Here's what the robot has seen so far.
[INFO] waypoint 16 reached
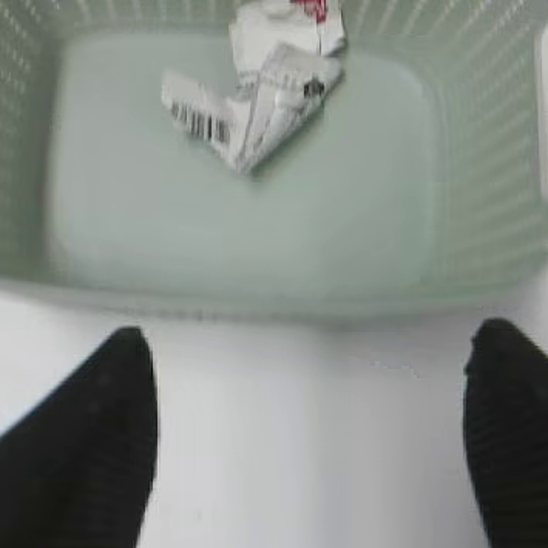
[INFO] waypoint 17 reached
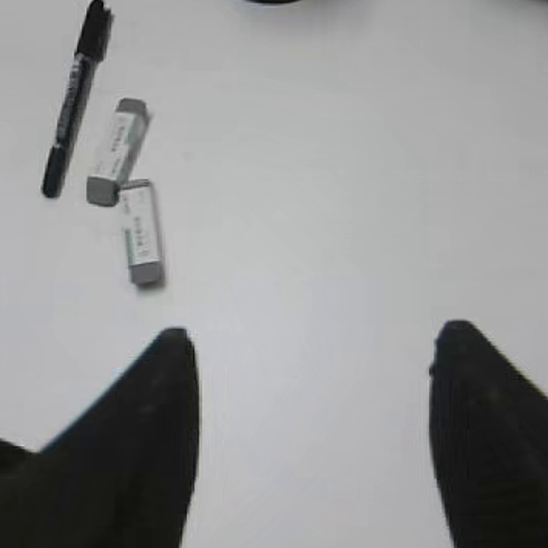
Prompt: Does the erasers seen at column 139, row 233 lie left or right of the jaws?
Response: left

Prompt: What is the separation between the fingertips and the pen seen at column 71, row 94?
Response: 33.6 cm

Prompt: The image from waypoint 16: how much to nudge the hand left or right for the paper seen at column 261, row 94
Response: left by 1.8 cm

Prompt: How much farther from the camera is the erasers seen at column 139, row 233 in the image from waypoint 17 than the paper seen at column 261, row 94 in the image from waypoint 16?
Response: 7.7 cm

